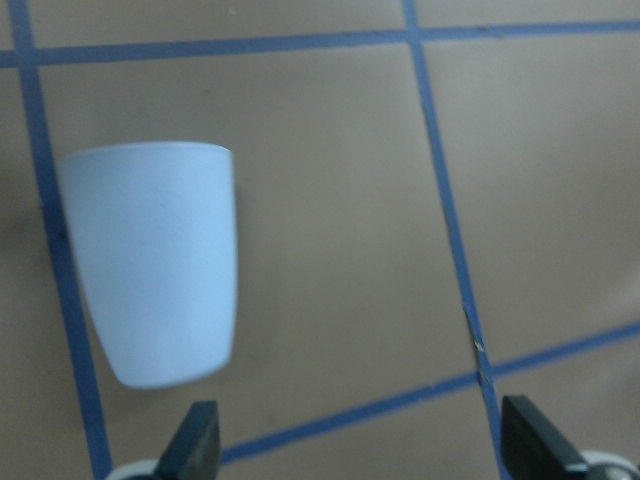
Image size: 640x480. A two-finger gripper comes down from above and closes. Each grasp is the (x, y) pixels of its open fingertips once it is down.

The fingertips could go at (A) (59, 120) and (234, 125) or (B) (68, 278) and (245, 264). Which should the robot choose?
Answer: B

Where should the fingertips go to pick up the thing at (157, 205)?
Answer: [[68, 281], [246, 256]]

